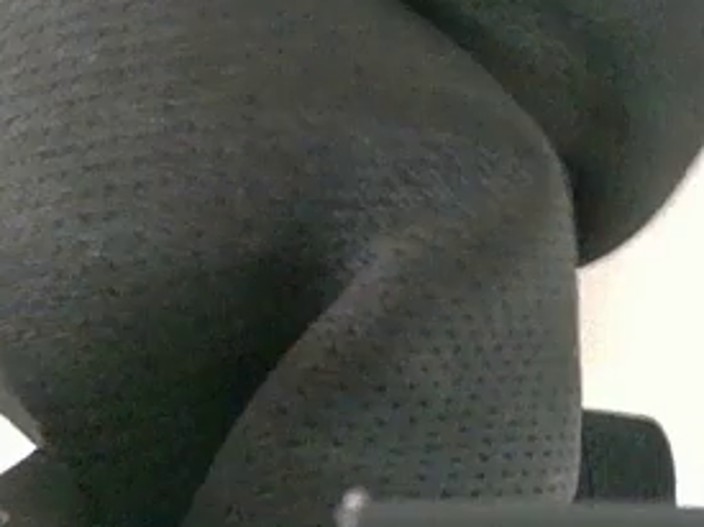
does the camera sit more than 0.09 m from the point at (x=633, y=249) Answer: Yes
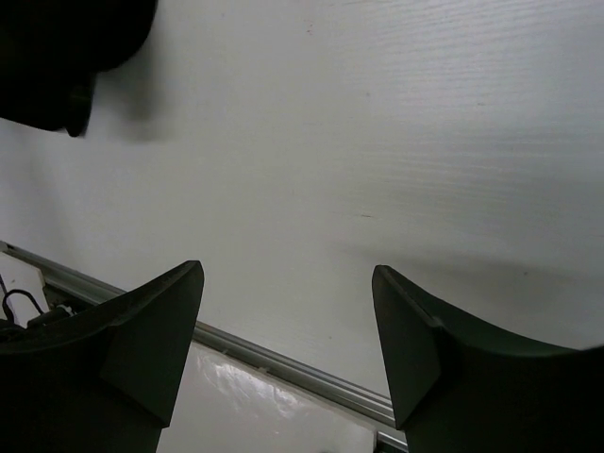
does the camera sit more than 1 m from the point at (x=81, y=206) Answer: No
